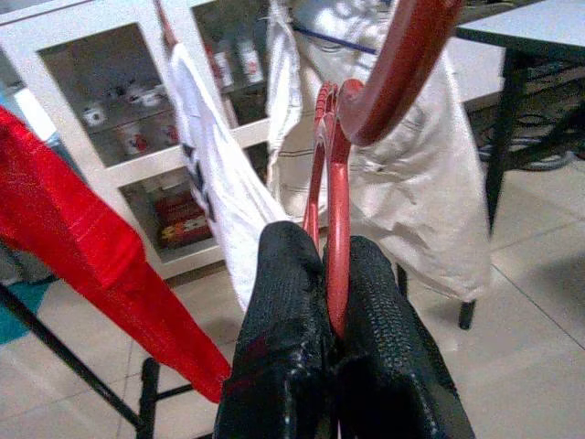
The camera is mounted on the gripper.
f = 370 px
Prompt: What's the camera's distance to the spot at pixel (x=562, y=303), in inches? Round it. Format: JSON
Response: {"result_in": 36}

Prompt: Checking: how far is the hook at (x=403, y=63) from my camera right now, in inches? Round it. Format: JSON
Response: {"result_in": 2}

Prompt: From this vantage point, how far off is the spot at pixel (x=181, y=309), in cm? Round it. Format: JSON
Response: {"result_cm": 58}

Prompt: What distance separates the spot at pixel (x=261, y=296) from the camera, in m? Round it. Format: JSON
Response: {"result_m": 0.07}

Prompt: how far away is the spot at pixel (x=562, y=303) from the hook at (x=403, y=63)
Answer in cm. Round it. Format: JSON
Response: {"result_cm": 112}

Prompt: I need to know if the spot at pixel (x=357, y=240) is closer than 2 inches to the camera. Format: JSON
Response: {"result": false}

